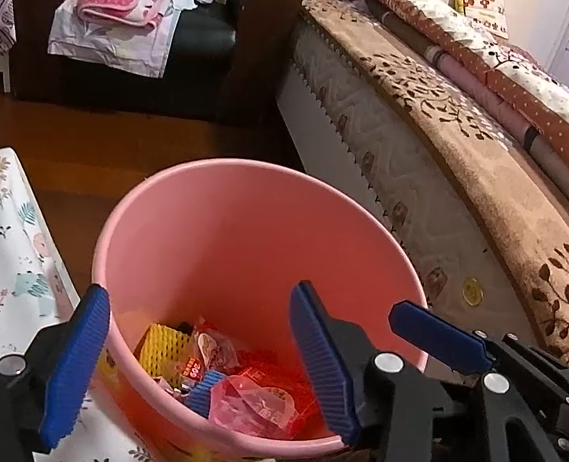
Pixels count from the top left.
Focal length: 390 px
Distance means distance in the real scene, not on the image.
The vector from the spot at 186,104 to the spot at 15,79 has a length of 23.7 in.
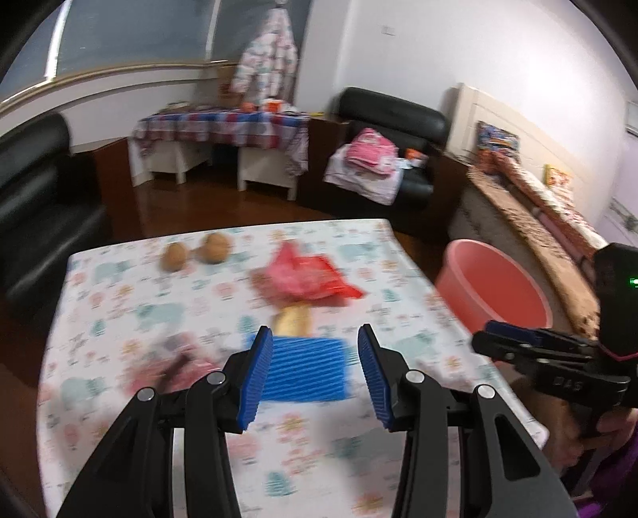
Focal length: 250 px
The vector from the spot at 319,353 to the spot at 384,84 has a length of 77.0 in.
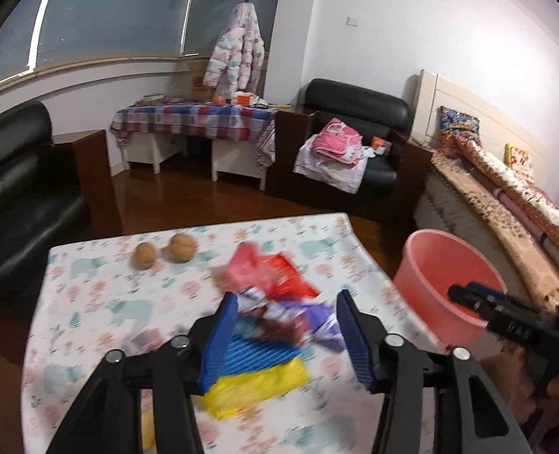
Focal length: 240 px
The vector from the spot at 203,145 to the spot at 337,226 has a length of 72.6 in.
